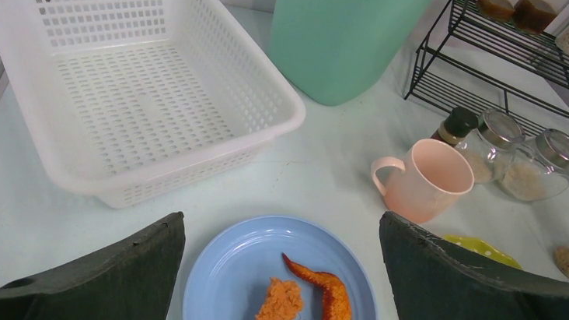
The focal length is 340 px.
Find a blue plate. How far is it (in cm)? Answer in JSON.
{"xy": [238, 262], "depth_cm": 36.5}
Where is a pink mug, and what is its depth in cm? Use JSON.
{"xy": [434, 189], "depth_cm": 39.5}
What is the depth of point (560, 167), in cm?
47.8
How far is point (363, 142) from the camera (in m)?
0.537
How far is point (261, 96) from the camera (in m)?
0.426
